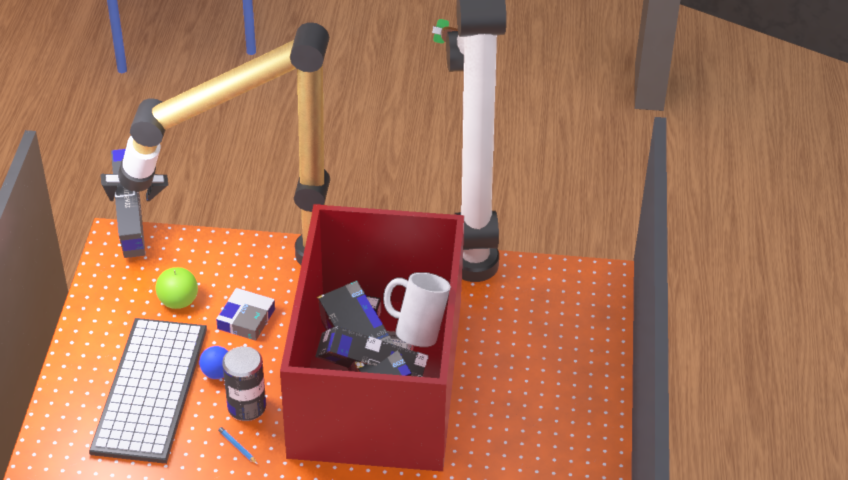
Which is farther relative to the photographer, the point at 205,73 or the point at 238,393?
the point at 205,73

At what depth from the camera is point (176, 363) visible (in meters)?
2.83

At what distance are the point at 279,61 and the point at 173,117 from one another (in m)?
0.21

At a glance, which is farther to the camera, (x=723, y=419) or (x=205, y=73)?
(x=205, y=73)

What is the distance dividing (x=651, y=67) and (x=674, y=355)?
0.94 metres

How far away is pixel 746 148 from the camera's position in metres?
4.58

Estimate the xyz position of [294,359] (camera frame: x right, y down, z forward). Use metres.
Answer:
(-0.207, 0.191, 2.631)

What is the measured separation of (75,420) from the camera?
108.62 inches

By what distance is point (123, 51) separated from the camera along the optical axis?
4.73m

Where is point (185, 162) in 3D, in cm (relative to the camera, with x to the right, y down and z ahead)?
(-65.4, -21.3, 450.4)

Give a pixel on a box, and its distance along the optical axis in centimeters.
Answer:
[245,314], 289.9 centimeters

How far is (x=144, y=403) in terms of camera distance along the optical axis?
9.073ft

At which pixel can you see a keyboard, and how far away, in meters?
(149, 391), 2.784 meters

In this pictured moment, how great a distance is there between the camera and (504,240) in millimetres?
4305

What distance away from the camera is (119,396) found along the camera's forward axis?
9.106 feet

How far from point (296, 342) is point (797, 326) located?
1.85 metres

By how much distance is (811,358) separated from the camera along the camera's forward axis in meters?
4.03

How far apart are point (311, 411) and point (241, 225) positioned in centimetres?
177.0

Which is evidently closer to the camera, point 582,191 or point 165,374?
point 165,374
